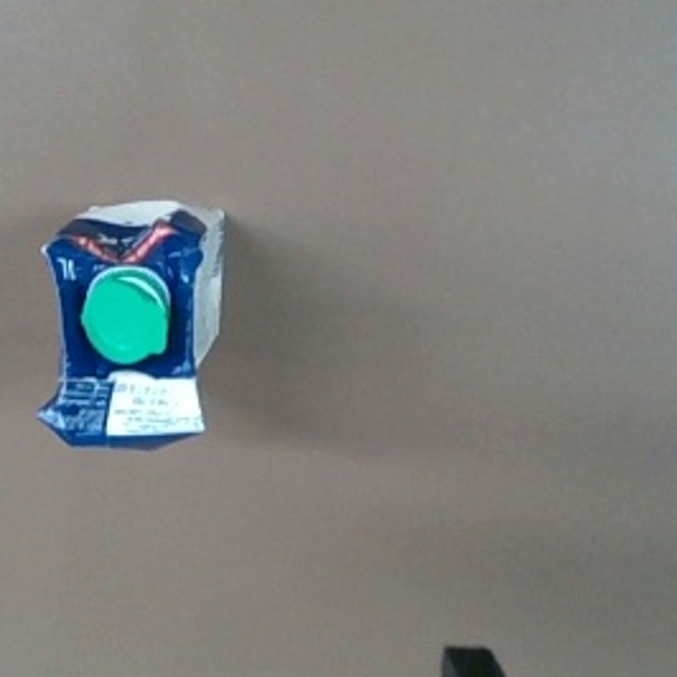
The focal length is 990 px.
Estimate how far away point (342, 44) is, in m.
0.521
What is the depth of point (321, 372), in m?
0.551
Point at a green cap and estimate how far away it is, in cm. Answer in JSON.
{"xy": [125, 306], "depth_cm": 34.4}
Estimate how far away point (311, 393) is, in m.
0.553
